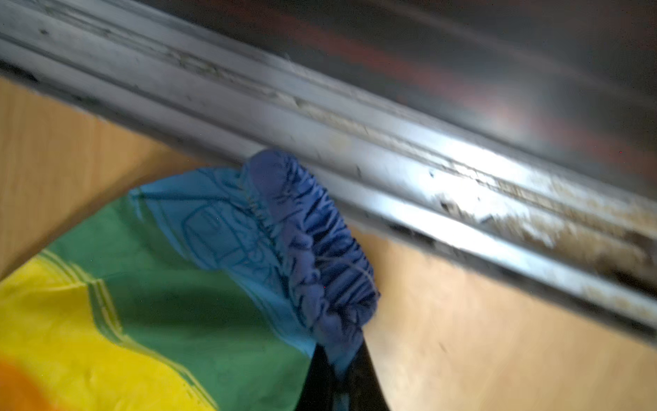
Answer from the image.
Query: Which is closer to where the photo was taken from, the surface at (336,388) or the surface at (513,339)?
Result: The surface at (336,388).
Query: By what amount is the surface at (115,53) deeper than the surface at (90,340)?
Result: 3.5 centimetres.
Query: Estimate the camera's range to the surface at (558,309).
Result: 9.2 centimetres.
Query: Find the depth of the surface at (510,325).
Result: 9.4 centimetres.
